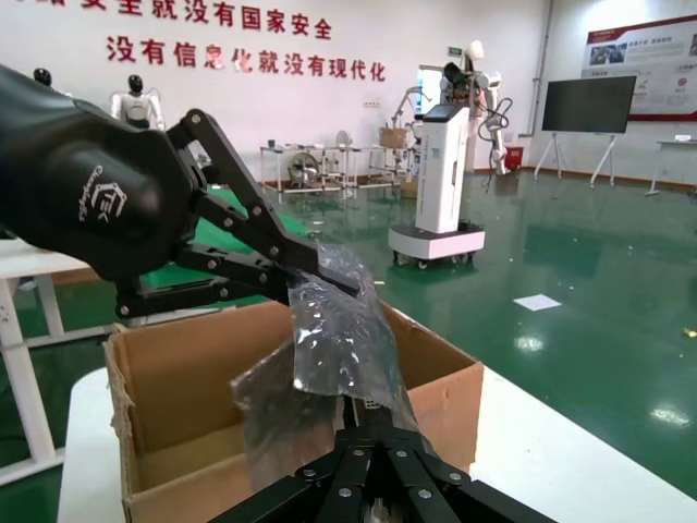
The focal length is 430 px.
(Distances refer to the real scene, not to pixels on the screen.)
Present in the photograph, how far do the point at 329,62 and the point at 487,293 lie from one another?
13.270ft

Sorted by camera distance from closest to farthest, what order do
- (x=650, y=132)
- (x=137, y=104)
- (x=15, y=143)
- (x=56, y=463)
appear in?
1. (x=15, y=143)
2. (x=56, y=463)
3. (x=137, y=104)
4. (x=650, y=132)

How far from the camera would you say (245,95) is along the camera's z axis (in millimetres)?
5121

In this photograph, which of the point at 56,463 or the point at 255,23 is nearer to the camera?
the point at 56,463

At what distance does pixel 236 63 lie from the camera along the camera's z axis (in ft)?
16.299

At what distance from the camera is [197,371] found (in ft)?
1.684

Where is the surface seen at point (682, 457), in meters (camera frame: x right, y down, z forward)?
(1.140, 0.663, 1.452)

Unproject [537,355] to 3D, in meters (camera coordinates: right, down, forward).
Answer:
(0.901, 0.442, 2.052)

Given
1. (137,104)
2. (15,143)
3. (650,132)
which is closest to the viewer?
(15,143)

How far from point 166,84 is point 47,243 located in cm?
526.4

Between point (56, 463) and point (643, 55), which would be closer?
point (56, 463)

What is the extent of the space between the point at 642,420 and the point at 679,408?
0.706ft

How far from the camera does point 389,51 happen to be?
5770mm

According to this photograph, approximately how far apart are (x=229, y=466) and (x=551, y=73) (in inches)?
312.89

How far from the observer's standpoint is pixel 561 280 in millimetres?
2991

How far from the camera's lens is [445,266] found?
323.6 cm

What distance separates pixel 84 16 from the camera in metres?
4.180

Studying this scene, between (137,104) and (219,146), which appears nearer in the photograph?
(219,146)

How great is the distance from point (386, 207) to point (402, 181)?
39.55 inches

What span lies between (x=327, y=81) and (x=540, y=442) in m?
5.634

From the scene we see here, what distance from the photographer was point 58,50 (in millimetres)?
4155

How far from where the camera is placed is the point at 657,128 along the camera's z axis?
5834 mm

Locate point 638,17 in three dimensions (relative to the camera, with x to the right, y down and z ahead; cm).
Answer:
(394.3, -337.2, 577.9)
